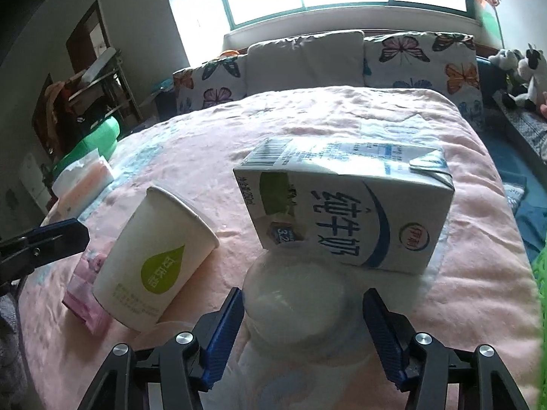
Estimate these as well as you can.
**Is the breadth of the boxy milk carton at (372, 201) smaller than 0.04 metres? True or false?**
false

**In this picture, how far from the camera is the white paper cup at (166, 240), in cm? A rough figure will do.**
about 12 centimetres

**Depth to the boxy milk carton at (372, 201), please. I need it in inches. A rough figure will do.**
about 4 inches

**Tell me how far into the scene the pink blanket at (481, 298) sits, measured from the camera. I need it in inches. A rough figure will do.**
about 4 inches

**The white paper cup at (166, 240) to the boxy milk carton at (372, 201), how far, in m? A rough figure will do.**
about 0.11 metres

